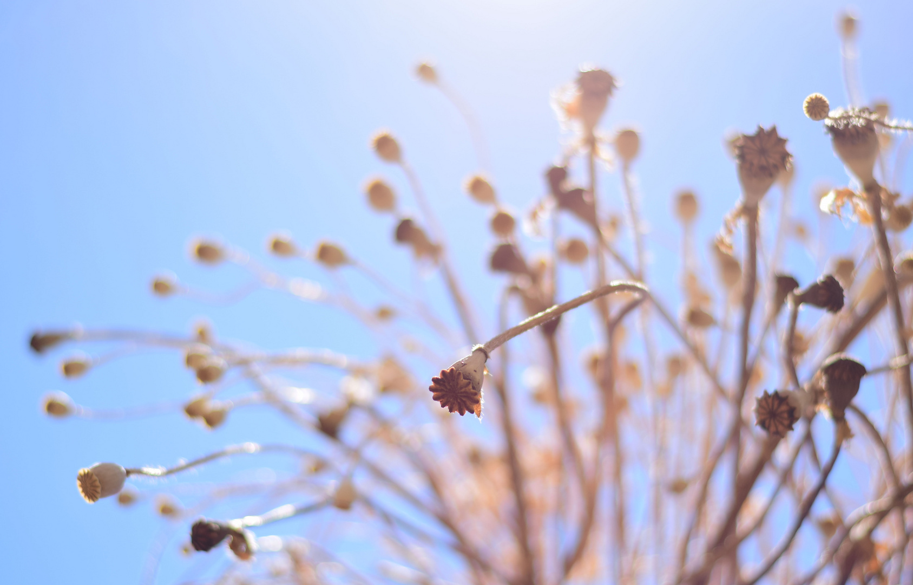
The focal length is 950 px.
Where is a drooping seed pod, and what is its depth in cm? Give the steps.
Position in the image: (841, 382)
Edges: (836, 420), (843, 353)
Span in the image = √((843 - 836)² + (420 - 353)²) = 67 px
Physical span ≈ 1.5 cm
Depth = focal length · physical span / span in the image = 950 · 1.5 / 67 = 21.3 cm
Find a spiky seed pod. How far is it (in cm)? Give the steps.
Position in the image: (760, 162)
Edges: (749, 205), (770, 126)
Span in the image = √((770 - 749)² + (205 - 126)²) = 82 px
Physical span ≈ 1.9 cm
Depth = focal length · physical span / span in the image = 950 · 1.9 / 82 = 22.0 cm
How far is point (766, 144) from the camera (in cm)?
21.7
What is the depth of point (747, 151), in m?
0.218
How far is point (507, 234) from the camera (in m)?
0.286
